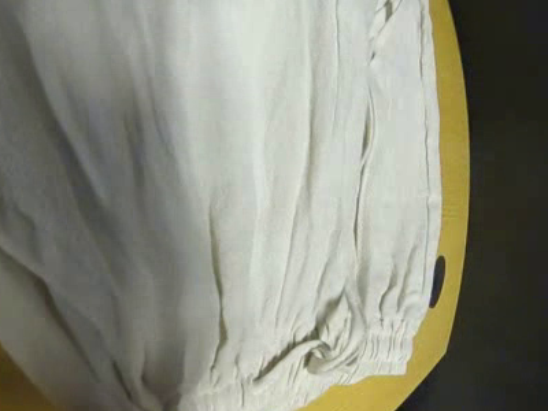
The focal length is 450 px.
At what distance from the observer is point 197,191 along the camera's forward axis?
0.475ft

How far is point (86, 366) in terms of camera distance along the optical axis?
4.22 inches

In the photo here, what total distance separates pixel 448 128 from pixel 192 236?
1.152 ft

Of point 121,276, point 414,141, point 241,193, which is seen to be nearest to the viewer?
point 121,276

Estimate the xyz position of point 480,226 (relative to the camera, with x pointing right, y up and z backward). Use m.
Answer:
(0.260, -0.024, -0.504)

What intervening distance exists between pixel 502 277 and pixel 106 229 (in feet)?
1.629

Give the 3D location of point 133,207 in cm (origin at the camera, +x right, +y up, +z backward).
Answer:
(-4.1, -0.1, -12.6)

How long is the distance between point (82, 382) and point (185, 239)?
0.061 metres

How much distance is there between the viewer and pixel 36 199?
0.329 ft

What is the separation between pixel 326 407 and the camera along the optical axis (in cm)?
25.2

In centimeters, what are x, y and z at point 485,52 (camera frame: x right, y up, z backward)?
(27.4, 20.6, -46.6)

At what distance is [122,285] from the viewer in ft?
0.400

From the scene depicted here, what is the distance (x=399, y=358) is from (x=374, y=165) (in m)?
0.149

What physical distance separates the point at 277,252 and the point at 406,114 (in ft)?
0.568

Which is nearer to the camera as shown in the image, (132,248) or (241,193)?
(132,248)

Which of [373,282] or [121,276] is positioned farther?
[373,282]

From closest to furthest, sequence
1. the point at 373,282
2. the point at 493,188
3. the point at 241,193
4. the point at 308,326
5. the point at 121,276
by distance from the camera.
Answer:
the point at 121,276
the point at 241,193
the point at 308,326
the point at 373,282
the point at 493,188

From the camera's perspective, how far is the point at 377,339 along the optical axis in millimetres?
262

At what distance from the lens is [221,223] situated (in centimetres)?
15.3

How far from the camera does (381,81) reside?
260mm

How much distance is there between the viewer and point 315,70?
198 mm

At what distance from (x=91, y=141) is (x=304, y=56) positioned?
0.116m

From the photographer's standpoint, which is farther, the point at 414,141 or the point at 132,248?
the point at 414,141
